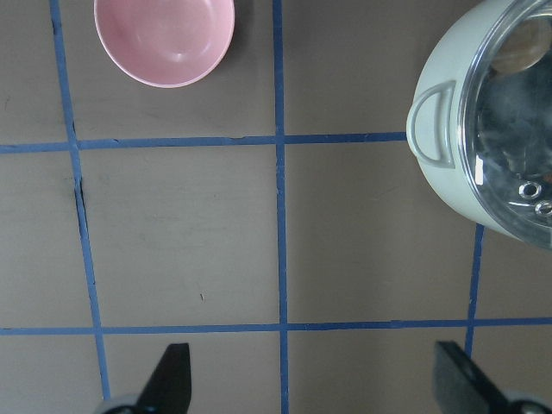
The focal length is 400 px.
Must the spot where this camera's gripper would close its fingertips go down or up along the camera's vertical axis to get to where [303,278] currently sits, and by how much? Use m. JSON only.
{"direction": "down", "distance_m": 0.031}

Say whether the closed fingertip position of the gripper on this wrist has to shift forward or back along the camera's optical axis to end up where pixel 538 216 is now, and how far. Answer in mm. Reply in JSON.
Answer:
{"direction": "forward", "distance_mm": 216}

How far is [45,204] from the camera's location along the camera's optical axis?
0.478 m

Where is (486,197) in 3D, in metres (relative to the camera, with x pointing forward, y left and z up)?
(0.353, -0.184, 0.008)

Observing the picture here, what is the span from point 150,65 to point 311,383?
437 millimetres

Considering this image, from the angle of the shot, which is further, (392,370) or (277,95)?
(392,370)

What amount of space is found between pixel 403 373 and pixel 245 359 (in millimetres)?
209

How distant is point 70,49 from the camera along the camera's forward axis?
438 millimetres

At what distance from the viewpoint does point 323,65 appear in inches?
17.36

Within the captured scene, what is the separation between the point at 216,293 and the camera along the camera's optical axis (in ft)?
1.650

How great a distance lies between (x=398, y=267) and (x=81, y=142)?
406 millimetres

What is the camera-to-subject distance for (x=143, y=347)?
0.521 m

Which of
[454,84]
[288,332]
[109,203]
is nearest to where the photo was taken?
[454,84]

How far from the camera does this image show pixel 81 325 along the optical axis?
0.514 meters

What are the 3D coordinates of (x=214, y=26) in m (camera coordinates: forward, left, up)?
(0.420, 0.069, 0.190)

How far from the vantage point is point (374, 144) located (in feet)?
1.509

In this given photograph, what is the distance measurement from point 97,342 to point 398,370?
1.299 ft

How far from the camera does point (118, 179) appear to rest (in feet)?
1.545

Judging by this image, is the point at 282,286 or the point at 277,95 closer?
the point at 277,95

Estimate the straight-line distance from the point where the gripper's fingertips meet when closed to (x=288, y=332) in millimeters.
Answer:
369

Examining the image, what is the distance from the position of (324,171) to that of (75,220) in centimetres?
30.6

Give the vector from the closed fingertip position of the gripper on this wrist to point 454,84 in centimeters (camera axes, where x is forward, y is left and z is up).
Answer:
(17.2, -13.4, 16.1)

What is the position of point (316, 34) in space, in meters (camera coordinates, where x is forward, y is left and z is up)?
(0.433, -0.040, 0.187)

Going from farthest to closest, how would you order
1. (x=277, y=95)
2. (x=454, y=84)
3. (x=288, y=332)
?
(x=288, y=332) → (x=277, y=95) → (x=454, y=84)

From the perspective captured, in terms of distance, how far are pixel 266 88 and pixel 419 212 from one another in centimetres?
23.1

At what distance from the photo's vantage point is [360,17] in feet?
1.409
